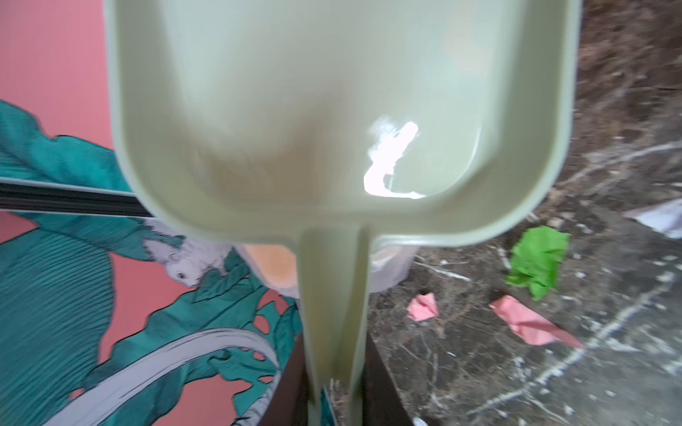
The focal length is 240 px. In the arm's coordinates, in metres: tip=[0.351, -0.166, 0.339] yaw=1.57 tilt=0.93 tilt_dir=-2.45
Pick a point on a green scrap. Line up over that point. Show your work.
Green scrap: pixel (541, 249)
Going straight down, the gripper lands at: (482, 279)
Gap right in the picture ≈ 0.070 m
Gap up in the picture ≈ 0.038 m
Picture right, in the arm's axes = (cos(yaw), sin(yaw)) = (cos(1.57), sin(1.57)) = (0.001, 1.000)
Picture up, in the arm's axes = (-sin(yaw), cos(yaw)) = (-1.000, 0.001)
Move = gap right × picture right + gap up × picture up = 0.070 × (0.001, 1.000) + 0.038 × (-1.000, 0.001) = (-0.038, 0.070) m
Target = tip + move = (0.351, -0.166) + (-0.038, 0.070) = (0.313, -0.096) m
Distance to move = √((-0.038)² + 0.070²) = 0.080 m
Lined up already (within 0.02 m)? 0.080 ≥ 0.02, so no
